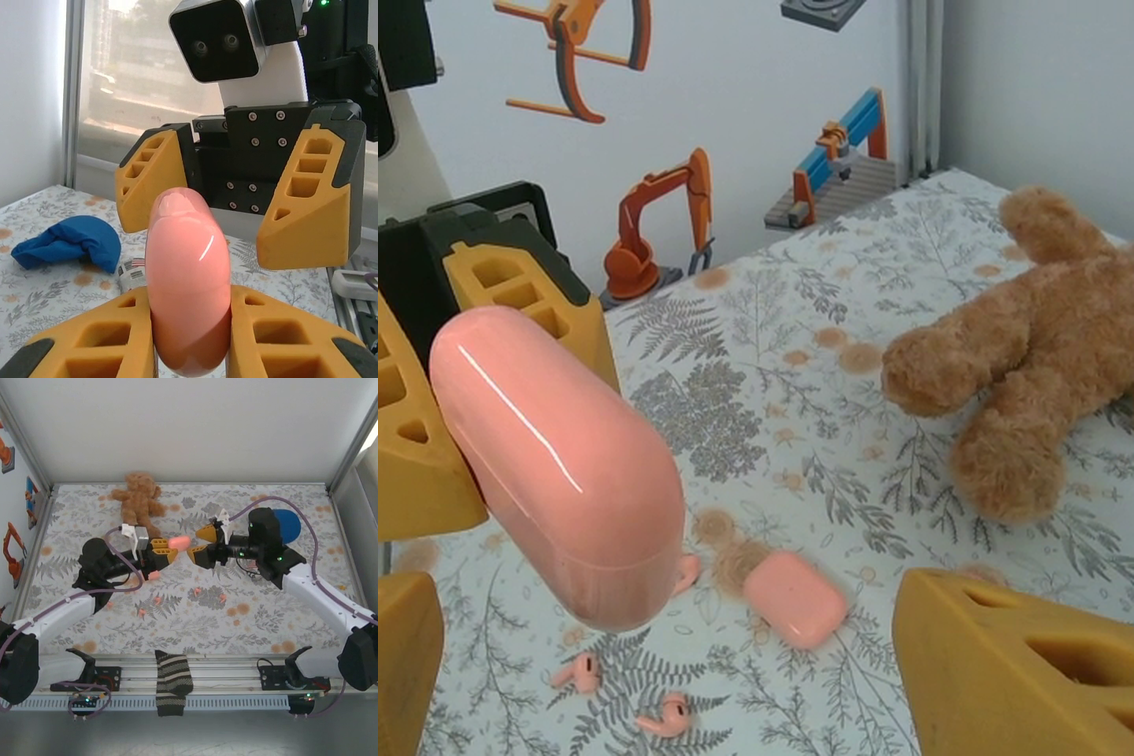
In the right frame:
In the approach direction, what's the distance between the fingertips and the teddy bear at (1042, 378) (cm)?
About 27.6 cm.
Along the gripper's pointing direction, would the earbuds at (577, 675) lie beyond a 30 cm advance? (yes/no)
No.
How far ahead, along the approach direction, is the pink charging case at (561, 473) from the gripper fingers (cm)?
About 0.6 cm.
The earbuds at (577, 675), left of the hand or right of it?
Left.
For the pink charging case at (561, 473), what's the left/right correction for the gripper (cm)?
1.6 cm left.
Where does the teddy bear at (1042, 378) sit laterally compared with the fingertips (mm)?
235 mm right.
